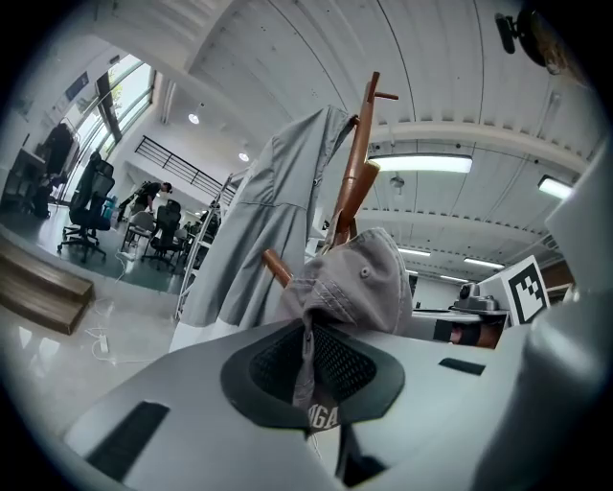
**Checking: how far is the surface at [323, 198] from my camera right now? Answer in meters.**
The depth is 3.379 m.

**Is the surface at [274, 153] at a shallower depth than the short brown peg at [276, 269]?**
no

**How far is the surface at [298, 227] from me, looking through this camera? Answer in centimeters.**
Estimated at 21.2 cm.

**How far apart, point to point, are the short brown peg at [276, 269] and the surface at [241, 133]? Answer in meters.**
About 2.508 m apart.

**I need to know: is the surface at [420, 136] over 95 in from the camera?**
no

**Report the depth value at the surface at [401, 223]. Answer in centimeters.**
Looks like 311.4 cm.

